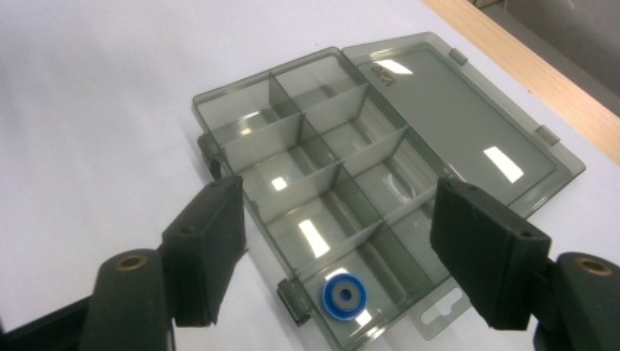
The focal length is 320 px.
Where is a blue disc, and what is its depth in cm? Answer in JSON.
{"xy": [342, 290], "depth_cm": 20.8}
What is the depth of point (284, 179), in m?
0.249
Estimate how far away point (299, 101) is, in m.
0.289
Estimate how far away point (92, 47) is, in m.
0.299
